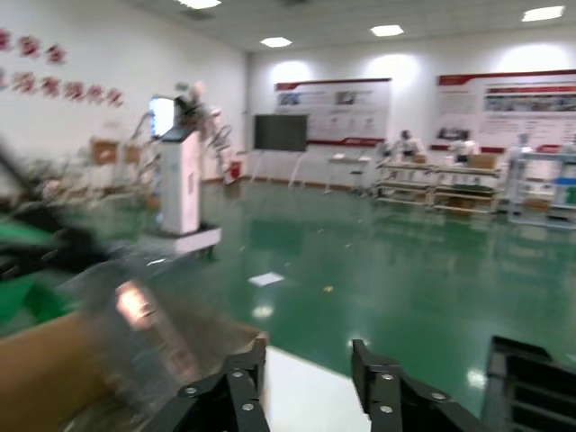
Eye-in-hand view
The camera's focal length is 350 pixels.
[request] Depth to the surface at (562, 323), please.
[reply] 2.375 metres
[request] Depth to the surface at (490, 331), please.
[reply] 2.240 metres
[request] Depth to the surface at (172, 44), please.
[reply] 6.541 metres
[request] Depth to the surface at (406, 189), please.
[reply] 6.021 metres
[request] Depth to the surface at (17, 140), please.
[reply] 4.758 metres
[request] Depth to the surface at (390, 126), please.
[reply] 6.578 metres
